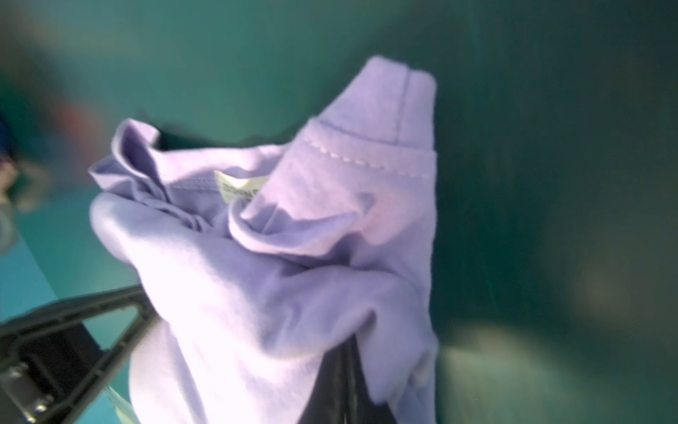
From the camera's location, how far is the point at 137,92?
126mm

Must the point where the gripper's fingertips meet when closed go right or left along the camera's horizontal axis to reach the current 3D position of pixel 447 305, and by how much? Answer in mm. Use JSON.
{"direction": "right", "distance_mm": 38}

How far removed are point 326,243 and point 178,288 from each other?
8.0 centimetres

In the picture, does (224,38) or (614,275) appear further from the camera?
(224,38)

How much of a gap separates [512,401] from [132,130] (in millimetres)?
204

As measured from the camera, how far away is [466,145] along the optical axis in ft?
0.210

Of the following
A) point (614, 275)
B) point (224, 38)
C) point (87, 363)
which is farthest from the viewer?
point (87, 363)

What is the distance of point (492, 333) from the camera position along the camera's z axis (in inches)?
3.00

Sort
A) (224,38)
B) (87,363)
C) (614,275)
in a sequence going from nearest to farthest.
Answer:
1. (614,275)
2. (224,38)
3. (87,363)

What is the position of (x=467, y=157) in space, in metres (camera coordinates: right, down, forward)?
(0.035, -0.010, 0.065)

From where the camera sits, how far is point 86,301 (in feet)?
0.455

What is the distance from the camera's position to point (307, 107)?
82 millimetres

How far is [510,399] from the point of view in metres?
0.080

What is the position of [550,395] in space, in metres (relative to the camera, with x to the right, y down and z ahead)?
(0.065, 0.058, 0.073)

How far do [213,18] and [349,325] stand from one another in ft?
0.377

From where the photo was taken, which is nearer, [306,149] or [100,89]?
[306,149]

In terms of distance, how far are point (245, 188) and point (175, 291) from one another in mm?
60

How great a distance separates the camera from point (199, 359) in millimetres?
127

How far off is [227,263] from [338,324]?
55 millimetres

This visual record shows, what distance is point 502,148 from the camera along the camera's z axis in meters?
0.061

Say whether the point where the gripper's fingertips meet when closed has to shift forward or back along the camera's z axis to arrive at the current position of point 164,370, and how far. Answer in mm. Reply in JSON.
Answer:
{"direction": "forward", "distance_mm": 57}

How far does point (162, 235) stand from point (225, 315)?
0.052 m

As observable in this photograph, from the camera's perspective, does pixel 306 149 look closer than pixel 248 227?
Yes

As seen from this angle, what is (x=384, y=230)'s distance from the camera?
0.266 feet

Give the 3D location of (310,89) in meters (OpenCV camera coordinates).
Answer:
(-0.010, -0.034, 0.080)

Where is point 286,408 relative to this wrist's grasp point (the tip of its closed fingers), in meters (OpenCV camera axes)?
(-0.022, 0.034, 0.007)

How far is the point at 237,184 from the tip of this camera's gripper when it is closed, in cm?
7.3
